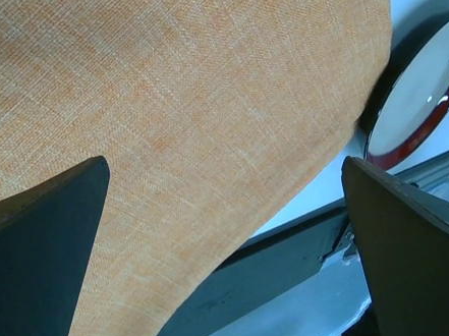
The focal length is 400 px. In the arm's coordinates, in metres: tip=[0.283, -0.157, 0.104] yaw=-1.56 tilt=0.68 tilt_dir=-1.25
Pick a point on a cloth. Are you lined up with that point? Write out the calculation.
Cloth: at (182, 25)
Going straight down, the gripper lands at: (123, 70)
Gap right in the picture ≈ 0.036 m
Gap up in the picture ≈ 0.014 m
Picture right, in the arm's axes = (cos(yaw), sin(yaw)) = (cos(-1.56), sin(-1.56)) = (0.011, -1.000)
Picture up, in the arm's axes = (-sin(yaw), cos(yaw)) = (1.000, 0.011)
Move = gap right × picture right + gap up × picture up = 0.036 × (0.011, -1.000) + 0.014 × (1.000, 0.011) = (0.014, -0.036) m
Target = tip + move = (0.283, -0.157) + (0.014, -0.036) = (0.297, -0.193) m
Length of the move = √(0.014² + (-0.036)²) = 0.039 m
Lined up (within 0.02 m)? 0.039 ≥ 0.02, so no
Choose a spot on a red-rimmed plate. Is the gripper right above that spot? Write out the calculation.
Red-rimmed plate: at (430, 69)
Going straight down, the gripper lands at: (123, 70)
Gap right in the picture ≈ 0.326 m
Gap up in the picture ≈ -0.120 m
Picture right, in the arm's axes = (cos(yaw), sin(yaw)) = (cos(-1.56), sin(-1.56)) = (0.011, -1.000)
Picture up, in the arm's axes = (-sin(yaw), cos(yaw)) = (1.000, 0.011)
Move = gap right × picture right + gap up × picture up = 0.326 × (0.011, -1.000) + (-0.120) × (1.000, 0.011) = (-0.116, -0.327) m
Target = tip + move = (0.283, -0.157) + (-0.116, -0.327) = (0.167, -0.484) m
Length of the move = √((-0.116)² + (-0.327)²) = 0.347 m
Lined up (within 0.02 m)? 0.347 ≥ 0.02, so no
